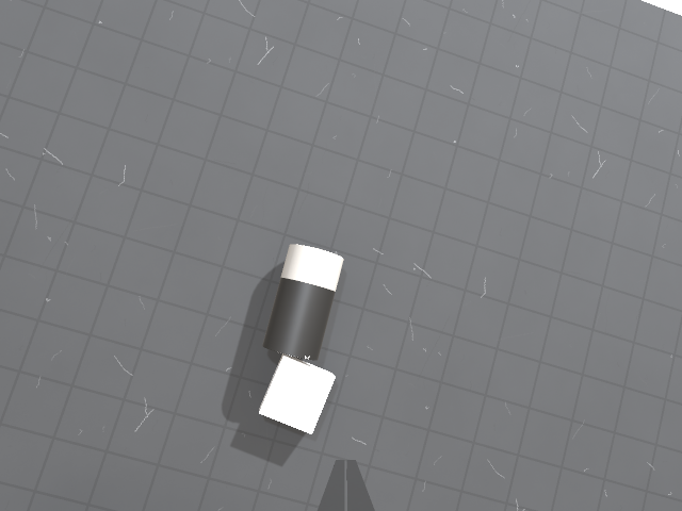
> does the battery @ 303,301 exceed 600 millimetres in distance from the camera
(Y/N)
N
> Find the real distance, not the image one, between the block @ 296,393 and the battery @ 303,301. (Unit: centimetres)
5.4 centimetres
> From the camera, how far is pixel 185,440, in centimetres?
30.3 centimetres
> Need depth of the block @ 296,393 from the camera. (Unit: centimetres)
29.7 centimetres
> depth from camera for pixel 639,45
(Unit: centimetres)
36.6 centimetres
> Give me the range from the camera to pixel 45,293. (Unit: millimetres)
301 millimetres
